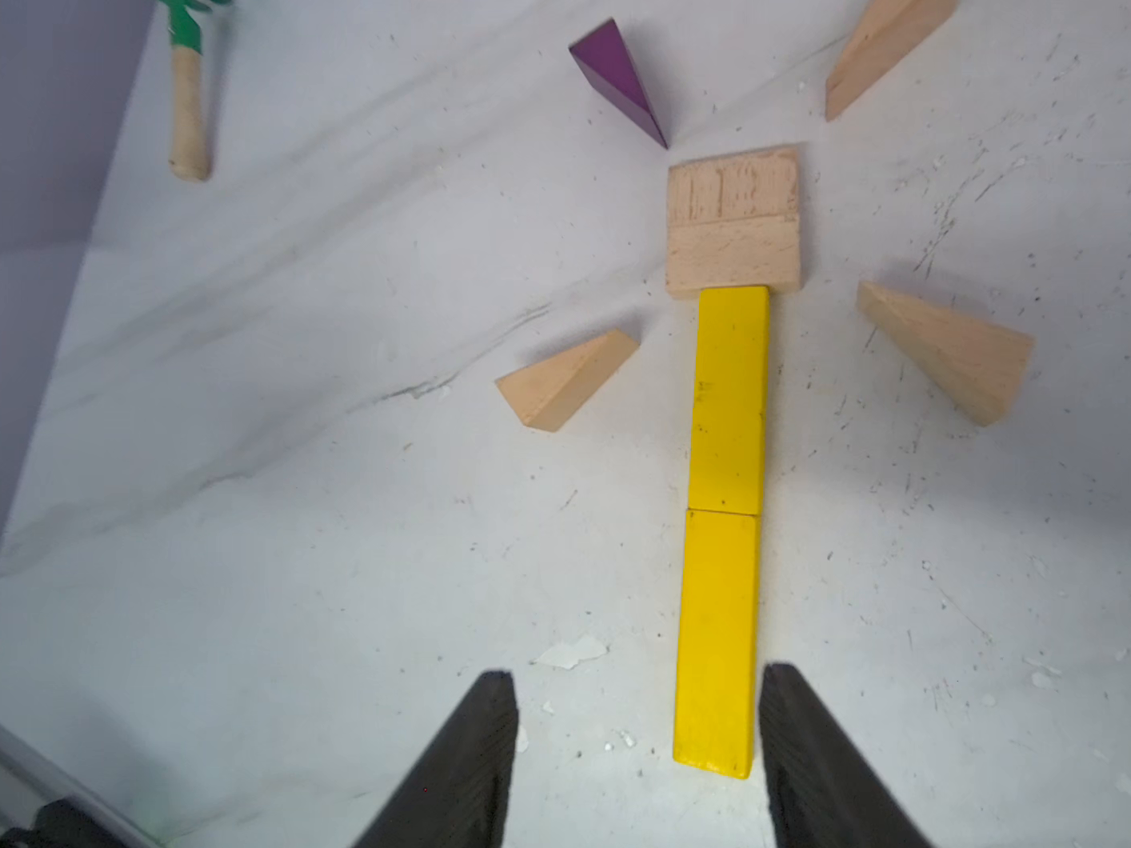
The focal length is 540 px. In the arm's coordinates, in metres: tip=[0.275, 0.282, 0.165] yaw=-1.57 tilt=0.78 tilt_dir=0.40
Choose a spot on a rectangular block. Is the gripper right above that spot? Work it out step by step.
Rectangular block: pixel (718, 603)
Spot straight below the gripper: (753, 611)
Offset right in the image ≈ -0.013 m
Offset up in the image ≈ 0.002 m
Image right, in the arm's axes = (cos(yaw), sin(yaw)) = (cos(-1.57), sin(-1.57)) = (0.001, -1.000)
Image up, in the arm's axes = (-sin(yaw), cos(yaw)) = (1.000, 0.001)
Move = offset right × image right + offset up × image up = -0.013 × (0.001, -1.000) + 0.002 × (1.000, 0.001) = (0.002, 0.013) m
Target = tip + move = (0.275, 0.282) + (0.002, 0.013) = (0.277, 0.295) m
Distance to move = √(0.002² + 0.013²) = 0.013 m
Lined up (within 0.02 m)? 0.013 < 0.02, so yes
